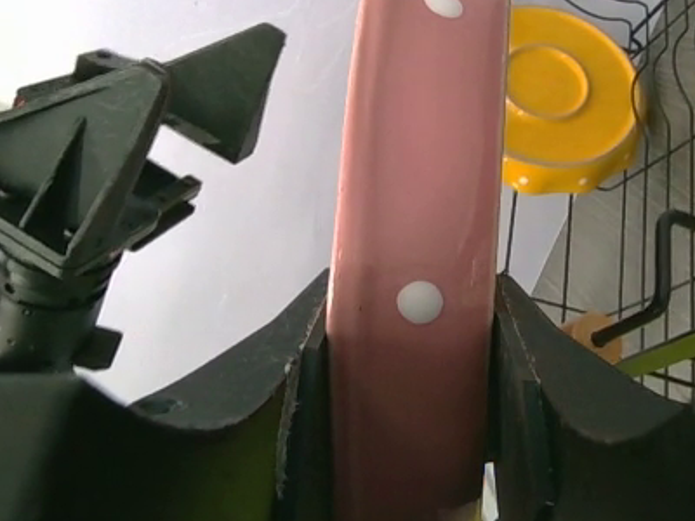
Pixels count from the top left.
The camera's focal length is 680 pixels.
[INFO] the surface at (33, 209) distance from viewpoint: 27 centimetres
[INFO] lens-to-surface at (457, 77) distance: 11 centimetres
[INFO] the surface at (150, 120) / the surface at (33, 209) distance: 6 centimetres
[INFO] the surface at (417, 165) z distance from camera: 10 centimetres
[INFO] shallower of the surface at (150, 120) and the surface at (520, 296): the surface at (520, 296)
